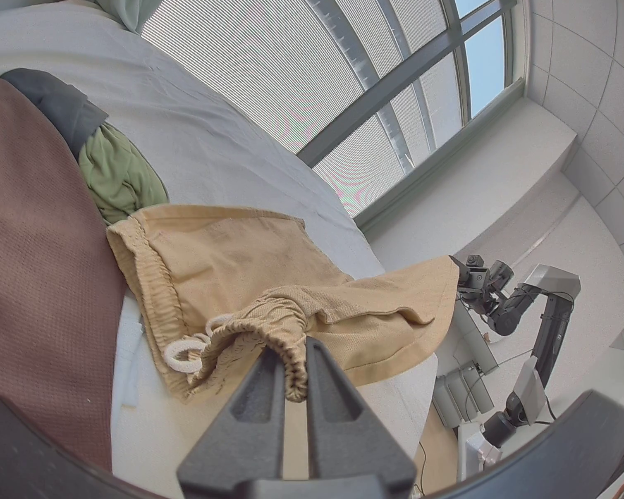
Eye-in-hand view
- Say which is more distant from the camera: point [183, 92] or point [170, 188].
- I'd go with point [183, 92].
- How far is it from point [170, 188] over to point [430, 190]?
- Roughly 231.9cm.
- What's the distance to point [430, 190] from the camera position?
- Somewhere near 201.3cm.
